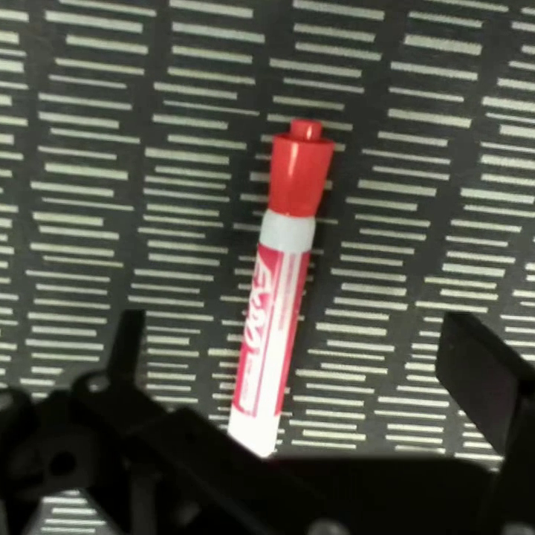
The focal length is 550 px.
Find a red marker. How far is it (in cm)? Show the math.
Pixel: (281, 290)
Endpoints: (252, 282), (303, 292)
Apparent size = √((303 - 252)² + (292 - 282)²) = 52 px
Actual size ≈ 1.8 cm
Distance from the camera = focal length · actual size / apparent size = 550 · 1.8 / 52 = 19.0 cm
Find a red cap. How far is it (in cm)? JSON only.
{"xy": [301, 174], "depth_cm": 16.3}
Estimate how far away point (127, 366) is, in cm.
12.6
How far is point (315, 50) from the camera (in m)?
0.17
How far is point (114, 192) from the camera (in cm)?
18.1
